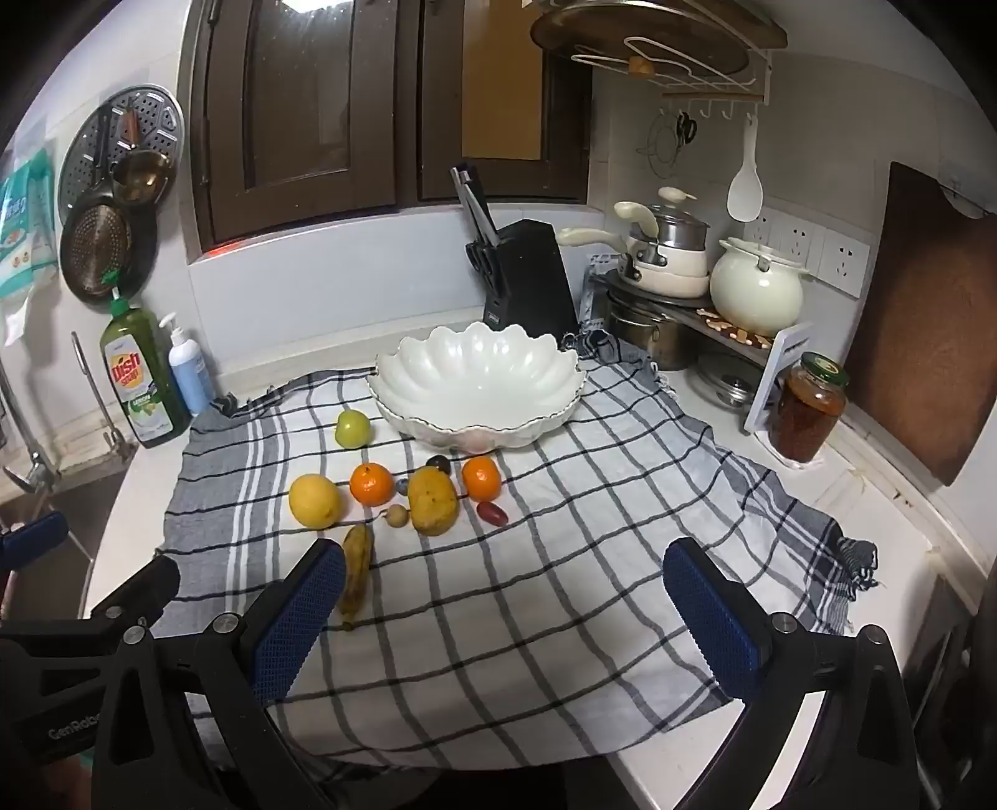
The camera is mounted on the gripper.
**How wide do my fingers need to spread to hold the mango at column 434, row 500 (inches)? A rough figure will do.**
2

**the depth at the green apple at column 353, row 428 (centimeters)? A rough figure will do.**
44

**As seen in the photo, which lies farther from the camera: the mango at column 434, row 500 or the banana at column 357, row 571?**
mango

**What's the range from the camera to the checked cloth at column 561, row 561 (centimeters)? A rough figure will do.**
34

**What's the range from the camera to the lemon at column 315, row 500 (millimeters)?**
337

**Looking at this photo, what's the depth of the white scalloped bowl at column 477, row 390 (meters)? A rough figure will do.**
0.57

